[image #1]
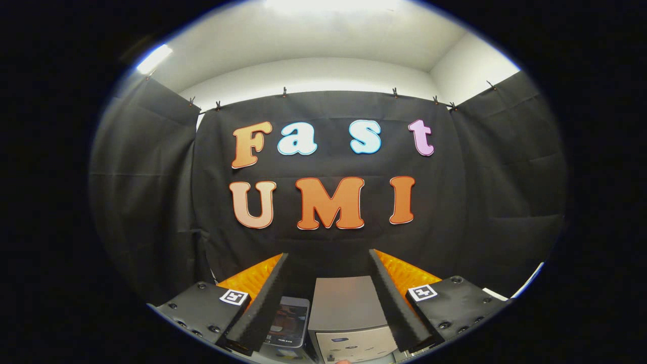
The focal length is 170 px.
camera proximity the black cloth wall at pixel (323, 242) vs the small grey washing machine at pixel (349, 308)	The small grey washing machine
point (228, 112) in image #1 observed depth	106.0 centimetres
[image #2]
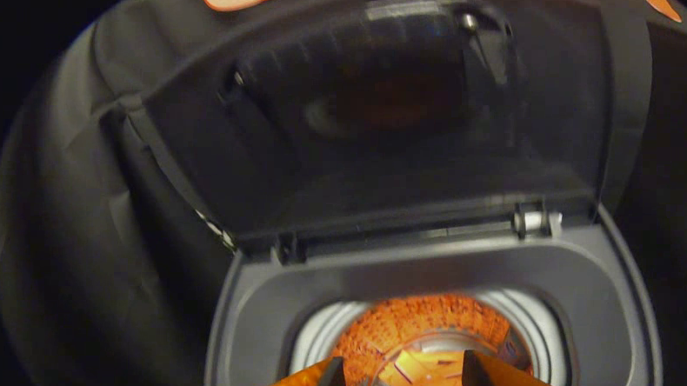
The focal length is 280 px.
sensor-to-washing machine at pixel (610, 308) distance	11.8 centimetres
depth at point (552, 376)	14.3 centimetres
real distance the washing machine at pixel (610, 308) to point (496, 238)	11.4 centimetres
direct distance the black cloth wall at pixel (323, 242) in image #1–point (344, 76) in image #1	159.4 centimetres
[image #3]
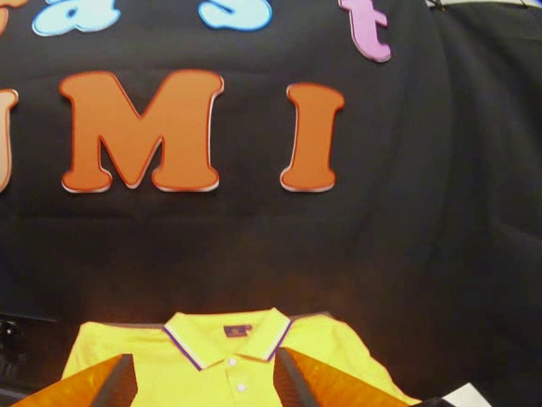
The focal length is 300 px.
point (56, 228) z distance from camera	63.6 centimetres
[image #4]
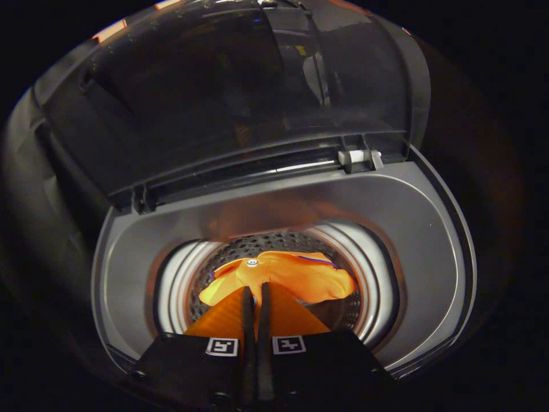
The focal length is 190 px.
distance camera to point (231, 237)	20.9 centimetres
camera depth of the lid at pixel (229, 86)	10.8 centimetres
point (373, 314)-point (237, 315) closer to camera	Point (237, 315)
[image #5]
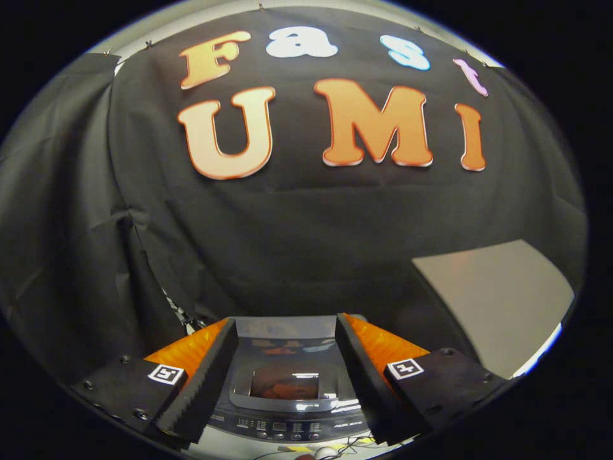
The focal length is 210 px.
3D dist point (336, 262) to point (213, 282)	53.2 centimetres
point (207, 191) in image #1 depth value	95.9 centimetres
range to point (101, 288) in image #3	70.5 centimetres
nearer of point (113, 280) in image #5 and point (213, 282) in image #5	Point (113, 280) in image #5
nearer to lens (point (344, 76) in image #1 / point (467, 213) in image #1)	Point (467, 213) in image #1
